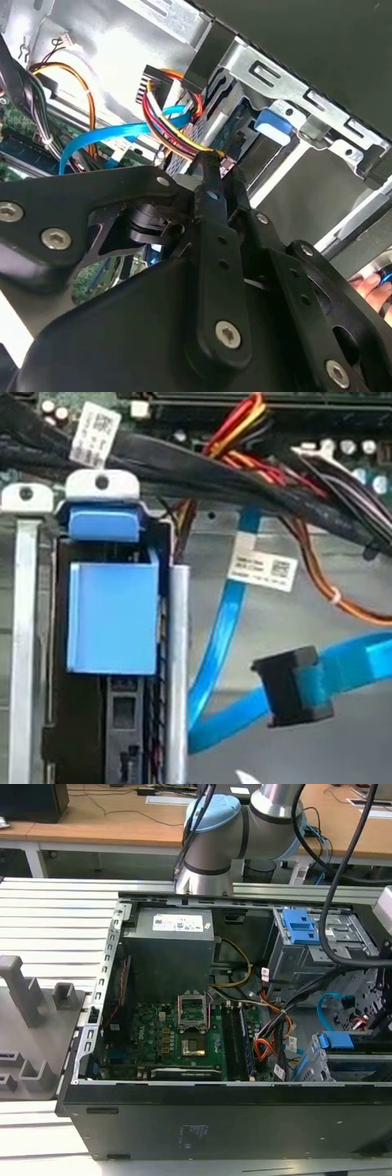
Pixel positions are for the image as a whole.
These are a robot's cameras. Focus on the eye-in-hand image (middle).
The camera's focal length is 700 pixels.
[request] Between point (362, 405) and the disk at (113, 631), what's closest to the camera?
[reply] That's the disk at (113, 631).
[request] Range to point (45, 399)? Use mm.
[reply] That's 298 mm.
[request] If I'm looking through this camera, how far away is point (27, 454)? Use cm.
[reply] Point (27, 454) sits about 24.2 cm away.
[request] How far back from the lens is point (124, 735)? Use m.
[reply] Roughly 0.170 m from the viewpoint.
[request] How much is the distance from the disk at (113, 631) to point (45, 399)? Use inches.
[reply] Approximately 6.6 in.
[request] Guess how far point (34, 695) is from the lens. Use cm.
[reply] Approximately 16.7 cm.
